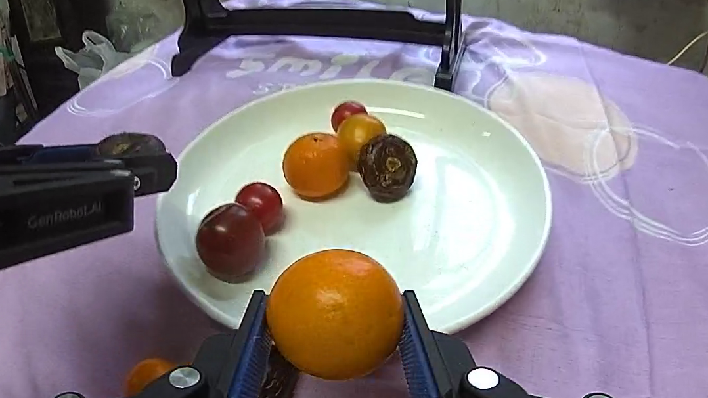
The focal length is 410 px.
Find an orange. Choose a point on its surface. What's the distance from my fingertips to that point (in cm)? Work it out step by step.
Where the fingertips would meet: at (338, 311), depth ≈ 12.9 cm
Orange: at (335, 314), depth ≈ 10.0 cm
Ahead = object depth − fingertip depth = 10.0 − 12.9 = -2.9 cm
Right of the fingertips ≈ -0.1 cm
Down from the fingertips ≈ -0.7 cm
Total distance = √(ahead² + right² + down²) = √((-2.9)² + (-0.1)² + (-0.7)²) = 3.0 cm
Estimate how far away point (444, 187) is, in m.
0.276
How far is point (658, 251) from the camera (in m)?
0.213
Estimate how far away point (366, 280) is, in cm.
10.5
